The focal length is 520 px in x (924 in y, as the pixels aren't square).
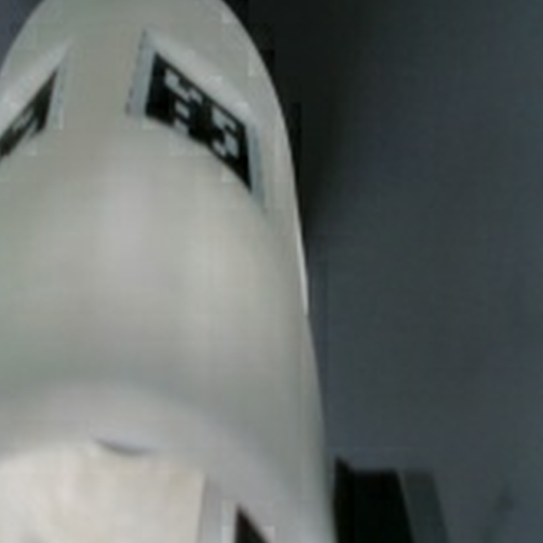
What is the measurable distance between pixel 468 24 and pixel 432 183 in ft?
0.089

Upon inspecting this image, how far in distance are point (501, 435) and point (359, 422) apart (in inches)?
1.80

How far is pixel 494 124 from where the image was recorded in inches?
5.83

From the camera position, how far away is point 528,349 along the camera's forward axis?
0.163m

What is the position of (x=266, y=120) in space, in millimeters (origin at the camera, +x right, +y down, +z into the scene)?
(-1, -17, 102)

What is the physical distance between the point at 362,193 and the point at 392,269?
0.017 meters

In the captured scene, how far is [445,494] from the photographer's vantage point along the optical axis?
17.7 centimetres

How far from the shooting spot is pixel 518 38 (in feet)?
0.468

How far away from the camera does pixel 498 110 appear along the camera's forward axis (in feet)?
0.483

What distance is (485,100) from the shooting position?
0.147 meters

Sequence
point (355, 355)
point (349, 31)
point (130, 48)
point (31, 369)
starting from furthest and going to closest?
point (355, 355) → point (349, 31) → point (130, 48) → point (31, 369)

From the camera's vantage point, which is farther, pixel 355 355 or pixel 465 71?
pixel 355 355

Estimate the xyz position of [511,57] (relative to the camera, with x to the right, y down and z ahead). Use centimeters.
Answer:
(6.7, -3.4, 14.4)

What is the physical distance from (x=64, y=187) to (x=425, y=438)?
0.135 meters

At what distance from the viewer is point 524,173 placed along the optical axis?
0.151 meters

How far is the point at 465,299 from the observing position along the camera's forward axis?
161mm

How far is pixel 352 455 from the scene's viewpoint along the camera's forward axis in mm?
176

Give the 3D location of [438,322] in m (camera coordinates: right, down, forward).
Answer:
(0.052, 0.009, 0.163)

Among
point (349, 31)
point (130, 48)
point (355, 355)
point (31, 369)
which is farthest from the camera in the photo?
point (355, 355)

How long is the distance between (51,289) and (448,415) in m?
0.139

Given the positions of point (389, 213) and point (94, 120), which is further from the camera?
point (389, 213)
